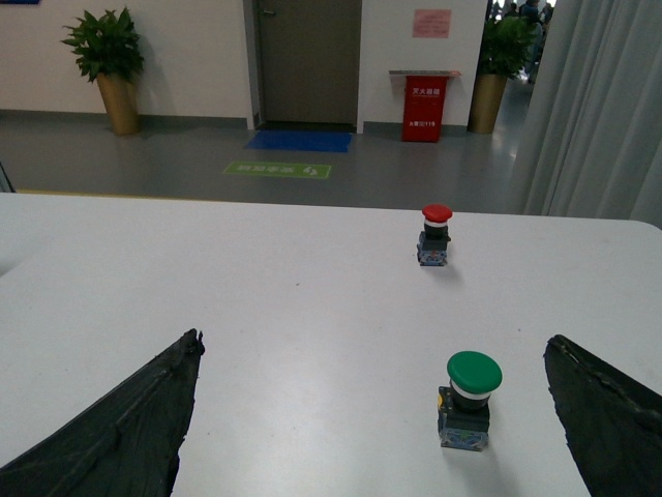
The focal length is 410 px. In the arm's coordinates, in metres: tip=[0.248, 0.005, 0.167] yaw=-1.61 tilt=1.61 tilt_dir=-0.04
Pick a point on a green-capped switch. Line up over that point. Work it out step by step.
Green-capped switch: pixel (471, 400)
Spot straight below the gripper: below the picture
Offset right in the picture ≈ 0.083 m
Offset up in the picture ≈ 0.124 m
Picture right, in the arm's axes = (cos(yaw), sin(yaw)) = (cos(-1.61), sin(-1.61)) = (-0.039, -0.999)
Picture up, in the arm's axes = (-sin(yaw), cos(yaw)) = (0.999, -0.039)
Move = offset right × picture right + offset up × picture up = 0.083 × (-0.039, -0.999) + 0.124 × (0.999, -0.039) = (0.121, -0.088) m
New position = tip + move = (0.248, 0.005) + (0.121, -0.088) = (0.369, -0.083) m
Length of the move = √(0.121² + (-0.088)²) = 0.150 m
Lined up to begin with (within 0.02 m)? 0.150 ≥ 0.02, so no
